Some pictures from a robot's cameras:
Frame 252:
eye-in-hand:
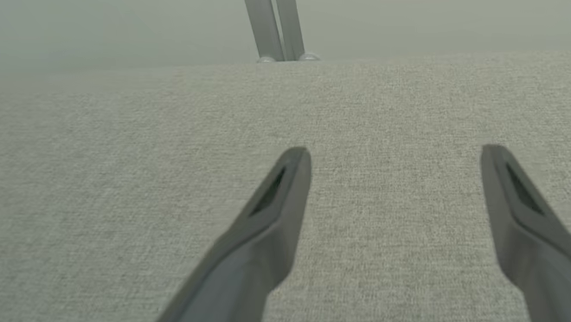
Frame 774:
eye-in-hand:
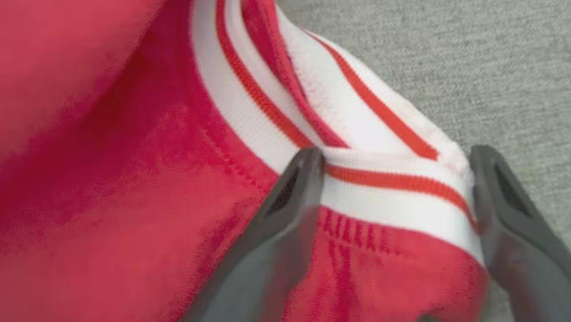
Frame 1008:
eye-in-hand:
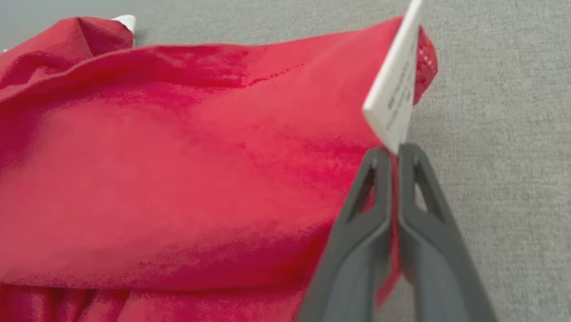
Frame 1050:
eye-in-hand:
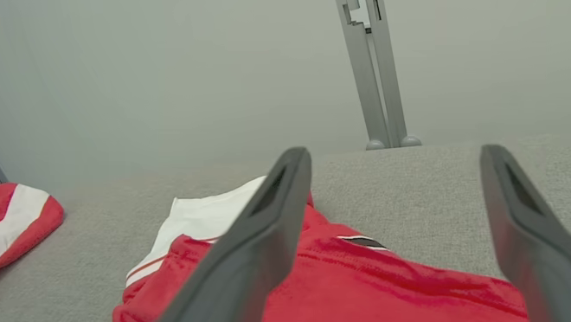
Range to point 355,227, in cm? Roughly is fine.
36cm
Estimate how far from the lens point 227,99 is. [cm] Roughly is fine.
89cm
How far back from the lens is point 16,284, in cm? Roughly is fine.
46cm
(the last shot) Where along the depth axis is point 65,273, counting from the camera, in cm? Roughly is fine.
45cm
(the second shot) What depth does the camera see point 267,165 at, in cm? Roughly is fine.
11cm
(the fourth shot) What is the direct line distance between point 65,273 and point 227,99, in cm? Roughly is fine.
50cm
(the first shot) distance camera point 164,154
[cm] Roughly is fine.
28cm
